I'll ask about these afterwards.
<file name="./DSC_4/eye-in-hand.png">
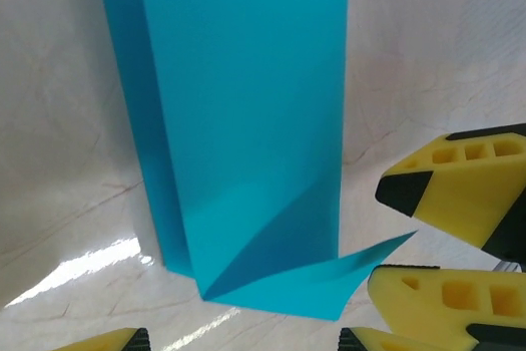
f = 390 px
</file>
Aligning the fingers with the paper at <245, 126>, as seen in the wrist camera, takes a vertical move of 38 mm up.
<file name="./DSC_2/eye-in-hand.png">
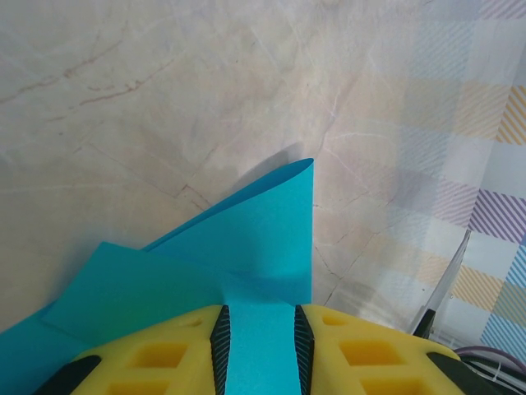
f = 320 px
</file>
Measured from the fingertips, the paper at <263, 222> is 29 mm away.
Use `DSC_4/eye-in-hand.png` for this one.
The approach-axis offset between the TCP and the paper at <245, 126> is 56 mm.
